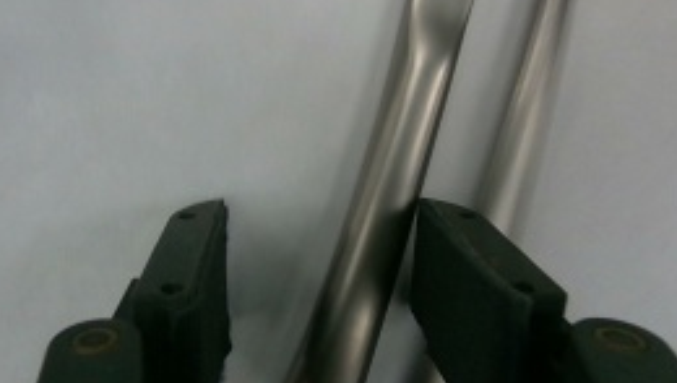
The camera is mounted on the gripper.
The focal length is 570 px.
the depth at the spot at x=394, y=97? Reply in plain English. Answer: From the viewpoint of this photo, the spot at x=394, y=97 is 10.8 centimetres away.
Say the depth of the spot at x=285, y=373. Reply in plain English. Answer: The scene depth at the spot at x=285, y=373 is 11.0 centimetres.
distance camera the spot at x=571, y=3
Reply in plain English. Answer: The camera's distance to the spot at x=571, y=3 comes out to 11.2 centimetres.
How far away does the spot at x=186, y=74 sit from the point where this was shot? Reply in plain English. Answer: From the viewpoint of this photo, the spot at x=186, y=74 is 10.3 centimetres away.
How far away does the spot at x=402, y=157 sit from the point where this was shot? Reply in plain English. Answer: The camera is separated from the spot at x=402, y=157 by 10.9 centimetres.
